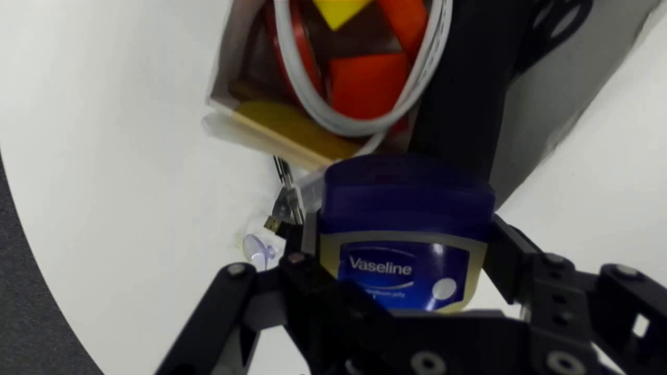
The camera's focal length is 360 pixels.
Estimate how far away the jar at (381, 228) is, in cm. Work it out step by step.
True span: about 7.0 cm
Edge pixels: (318, 218), (486, 246)
Span in pixels = sqrt((486 - 318)^2 + (246 - 218)^2) = 170 px
Distance from the camera = focal length * true span / span in pixels = 360 * 7.0 / 170 = 14.8 cm
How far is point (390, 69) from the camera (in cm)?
22.5
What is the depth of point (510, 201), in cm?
31.9
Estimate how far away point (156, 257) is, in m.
0.350
